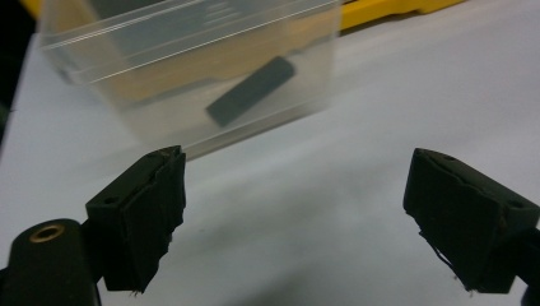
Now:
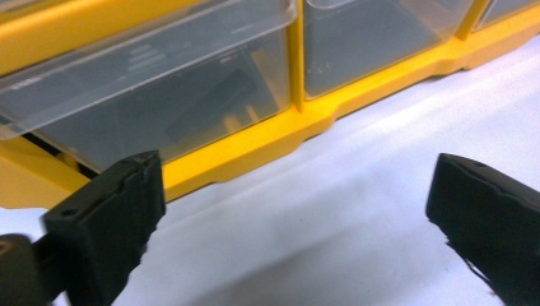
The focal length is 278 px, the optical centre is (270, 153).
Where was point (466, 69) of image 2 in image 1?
[422, 13]
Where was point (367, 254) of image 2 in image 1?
[327, 125]
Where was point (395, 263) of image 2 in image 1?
[348, 130]
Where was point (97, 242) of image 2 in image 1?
on the gripper
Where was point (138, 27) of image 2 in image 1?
out of view
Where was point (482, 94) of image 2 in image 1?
[433, 30]
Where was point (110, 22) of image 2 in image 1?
out of view
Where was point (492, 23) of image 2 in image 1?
out of view
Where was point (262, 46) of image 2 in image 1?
out of view
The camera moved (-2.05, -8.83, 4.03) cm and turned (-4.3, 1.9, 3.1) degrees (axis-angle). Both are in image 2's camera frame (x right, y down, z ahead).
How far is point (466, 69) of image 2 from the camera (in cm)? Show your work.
Match in image 1: (422, 13)
Lens distortion: small
With the camera's turn undone = (422, 13) rotated by (4.3, -1.9, -3.1) degrees = (408, -20)
Disparity in y = -20 - 69 = -89 px
Pixels from centre = -20 - 153 = -173 px
Depth = (focal length · move down - pixels from centre · move ahead) / disparity = (278 · (-8.83) - (-173) · 4.03) / (-89) = (-2454.74 - (-697.19)) / (-89) = -1757.55 / (-89) = 19.7 cm
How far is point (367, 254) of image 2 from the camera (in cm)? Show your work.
Match in image 1: (327, 125)
Lens distortion: small
With the camera's turn undone = (327, 125) rotated by (4.3, -1.9, -3.1) degrees = (316, 101)
Disparity in y = 101 - 254 = -153 px
Pixels from centre = 101 - 153 = -52 px
Depth = (focal length · move down - pixels from centre · move ahead) / disparity = (278 · (-8.83) - (-52) · 4.03) / (-153) = (-2454.74 - (-209.56)) / (-153) = -2245.18 / (-153) = 14.7 cm
